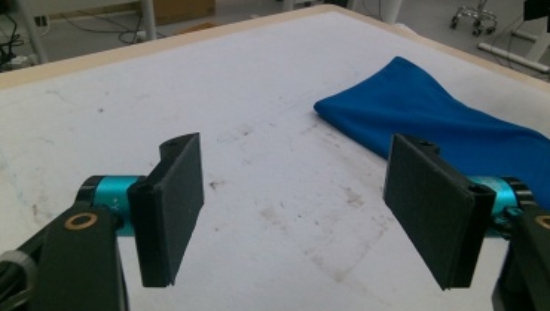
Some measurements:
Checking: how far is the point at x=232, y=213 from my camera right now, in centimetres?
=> 24
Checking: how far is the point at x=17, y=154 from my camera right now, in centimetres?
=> 26
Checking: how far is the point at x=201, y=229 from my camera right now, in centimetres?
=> 23
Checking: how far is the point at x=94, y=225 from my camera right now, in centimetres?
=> 7
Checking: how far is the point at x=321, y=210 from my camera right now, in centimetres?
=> 25
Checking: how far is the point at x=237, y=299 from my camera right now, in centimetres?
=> 19
